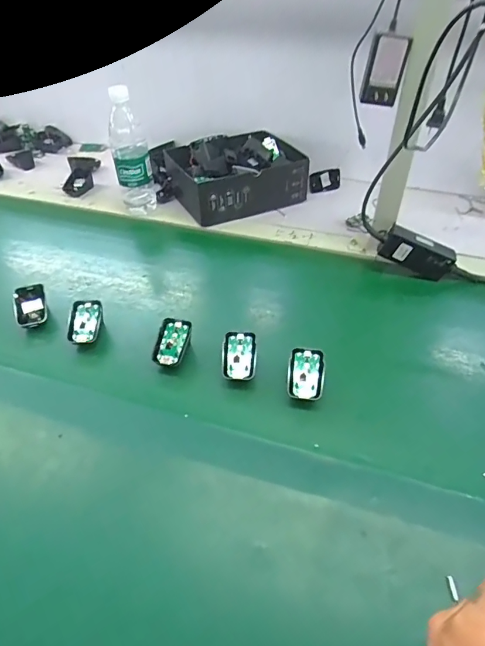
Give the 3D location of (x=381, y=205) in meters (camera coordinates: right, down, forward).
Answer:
(0.223, -0.189, 0.710)

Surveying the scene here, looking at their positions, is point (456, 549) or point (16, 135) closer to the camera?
point (456, 549)

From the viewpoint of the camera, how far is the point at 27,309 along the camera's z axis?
0.671 m

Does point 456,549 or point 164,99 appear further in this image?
point 164,99

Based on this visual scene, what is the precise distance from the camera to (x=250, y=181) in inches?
32.89

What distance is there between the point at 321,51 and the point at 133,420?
0.754 m

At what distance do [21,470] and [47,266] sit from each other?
0.389 m

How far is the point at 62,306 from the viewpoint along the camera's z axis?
2.324 feet

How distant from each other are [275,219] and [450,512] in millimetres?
594

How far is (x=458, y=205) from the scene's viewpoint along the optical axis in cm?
90.4

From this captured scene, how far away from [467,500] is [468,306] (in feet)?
1.148

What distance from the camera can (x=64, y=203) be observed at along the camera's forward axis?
0.938m

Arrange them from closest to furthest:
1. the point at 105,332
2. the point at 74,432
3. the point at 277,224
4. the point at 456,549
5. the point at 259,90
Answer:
the point at 456,549, the point at 74,432, the point at 105,332, the point at 277,224, the point at 259,90

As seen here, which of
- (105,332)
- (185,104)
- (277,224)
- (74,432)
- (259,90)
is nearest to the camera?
(74,432)

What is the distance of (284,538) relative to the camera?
451 mm

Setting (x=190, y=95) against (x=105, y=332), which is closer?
(x=105, y=332)

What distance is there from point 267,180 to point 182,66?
43.3 centimetres

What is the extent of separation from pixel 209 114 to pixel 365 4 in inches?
18.58

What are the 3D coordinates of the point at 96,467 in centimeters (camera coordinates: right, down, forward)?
(-17.1, 17.0, 51.9)

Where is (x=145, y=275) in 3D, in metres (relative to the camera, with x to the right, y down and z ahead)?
(-0.166, -0.081, 0.754)

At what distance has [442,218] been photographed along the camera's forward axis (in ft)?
3.167

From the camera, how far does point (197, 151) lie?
87.5cm

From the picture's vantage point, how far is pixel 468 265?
809mm
